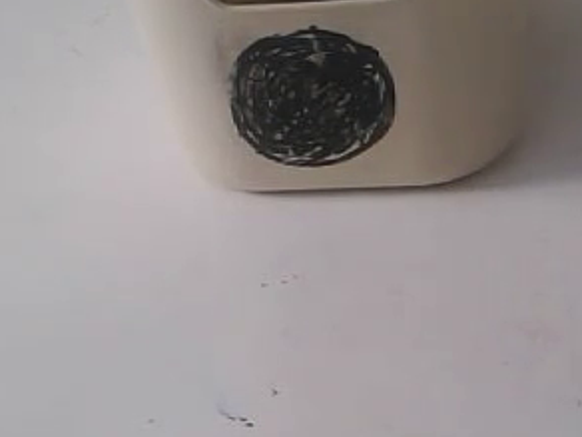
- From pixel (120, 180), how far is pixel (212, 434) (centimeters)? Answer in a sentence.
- Going straight from pixel (120, 180) to pixel (212, 434) covers 17.5 centimeters.
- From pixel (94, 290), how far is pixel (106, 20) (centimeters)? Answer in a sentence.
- Going straight from pixel (94, 290) to pixel (106, 20) covers 26.0 centimeters.
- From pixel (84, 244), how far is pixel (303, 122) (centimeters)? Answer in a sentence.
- Going straight from pixel (84, 244) to pixel (303, 122) covers 11.0 centimeters.
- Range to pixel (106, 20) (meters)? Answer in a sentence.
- In camera coordinates, pixel (106, 20) has a depth of 0.612 meters.
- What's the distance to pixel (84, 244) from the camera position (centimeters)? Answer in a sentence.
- In camera coordinates, pixel (84, 244) has a depth of 42.8 centimeters.
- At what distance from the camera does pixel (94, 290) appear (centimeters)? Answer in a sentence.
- From where the picture was taken, pixel (94, 290) is about 40.1 centimeters away.
